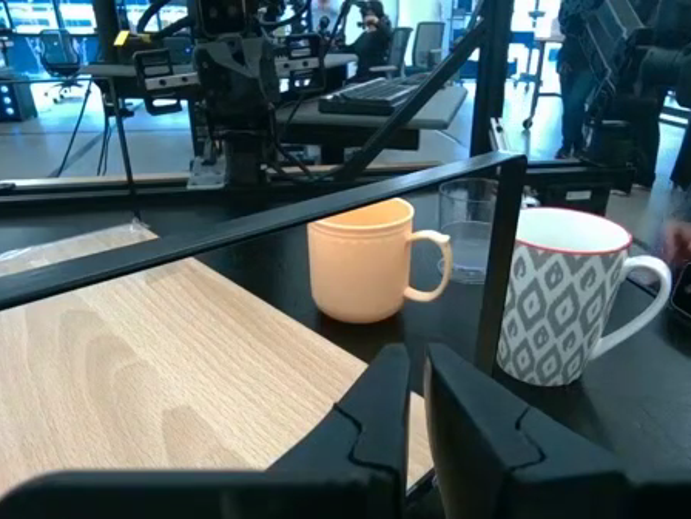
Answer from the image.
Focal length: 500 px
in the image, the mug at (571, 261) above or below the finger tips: above
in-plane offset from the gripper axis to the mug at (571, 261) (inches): right by 4.2 / down by 1.3
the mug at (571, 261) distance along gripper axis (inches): 7.1
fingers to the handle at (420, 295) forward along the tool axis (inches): 11.2
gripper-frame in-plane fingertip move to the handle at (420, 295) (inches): right by 1.1 / down by 3.7
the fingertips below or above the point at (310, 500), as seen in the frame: above
